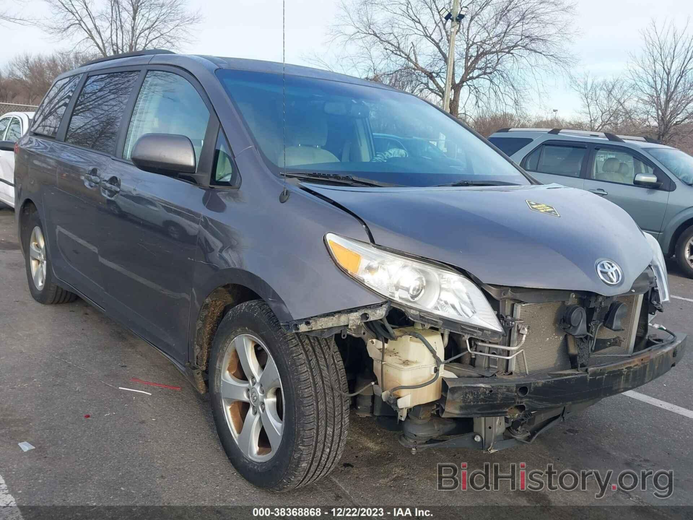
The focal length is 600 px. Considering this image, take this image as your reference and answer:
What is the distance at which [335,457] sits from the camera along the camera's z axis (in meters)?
2.46

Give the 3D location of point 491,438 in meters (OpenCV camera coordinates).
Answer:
(0.57, 0.71, 2.39)

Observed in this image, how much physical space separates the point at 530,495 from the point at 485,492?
21 centimetres

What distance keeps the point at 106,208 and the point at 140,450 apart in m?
1.44

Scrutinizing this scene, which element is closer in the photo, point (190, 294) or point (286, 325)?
point (286, 325)

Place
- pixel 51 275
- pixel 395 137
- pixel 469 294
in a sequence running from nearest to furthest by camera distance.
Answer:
1. pixel 469 294
2. pixel 395 137
3. pixel 51 275

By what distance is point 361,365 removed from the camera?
8.39 ft

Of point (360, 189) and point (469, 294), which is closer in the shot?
point (469, 294)

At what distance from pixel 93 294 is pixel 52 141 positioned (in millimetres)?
1465

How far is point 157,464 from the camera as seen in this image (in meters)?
2.81

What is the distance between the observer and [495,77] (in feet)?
85.8

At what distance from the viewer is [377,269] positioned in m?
2.23

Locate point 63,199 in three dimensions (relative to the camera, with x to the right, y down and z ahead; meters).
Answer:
(-1.97, -0.42, 4.20)

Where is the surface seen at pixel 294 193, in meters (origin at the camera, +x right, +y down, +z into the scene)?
(-0.21, -0.27, 2.48)

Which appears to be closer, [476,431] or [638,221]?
[476,431]

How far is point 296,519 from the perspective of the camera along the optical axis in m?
2.47

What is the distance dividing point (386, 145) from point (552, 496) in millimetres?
1948

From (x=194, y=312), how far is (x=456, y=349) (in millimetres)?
1246

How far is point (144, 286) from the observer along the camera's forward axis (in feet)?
10.7

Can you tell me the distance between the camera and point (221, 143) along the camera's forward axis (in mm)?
2826

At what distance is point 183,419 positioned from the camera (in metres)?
3.28

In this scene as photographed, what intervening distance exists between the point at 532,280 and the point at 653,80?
71.1ft

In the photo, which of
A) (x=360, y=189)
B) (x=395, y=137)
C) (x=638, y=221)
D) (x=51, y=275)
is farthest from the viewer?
(x=638, y=221)
